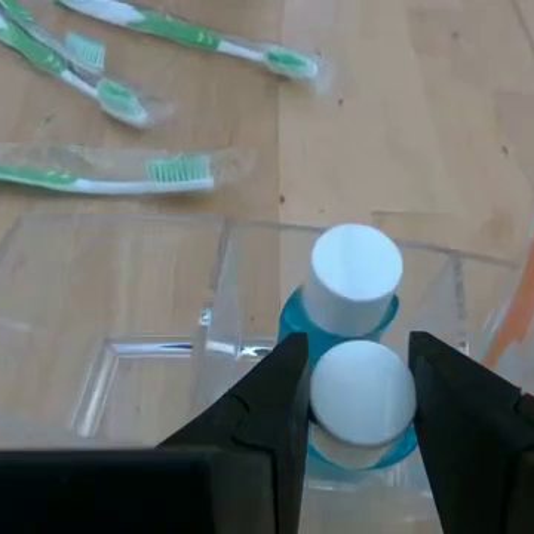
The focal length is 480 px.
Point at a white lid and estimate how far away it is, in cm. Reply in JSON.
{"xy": [362, 399], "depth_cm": 9.7}
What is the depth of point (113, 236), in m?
0.223
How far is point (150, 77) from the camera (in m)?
0.281
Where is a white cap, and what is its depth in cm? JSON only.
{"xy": [353, 281], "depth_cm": 11.4}
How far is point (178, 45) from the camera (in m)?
0.300
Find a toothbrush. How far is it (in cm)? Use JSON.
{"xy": [287, 61], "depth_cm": 28.7}
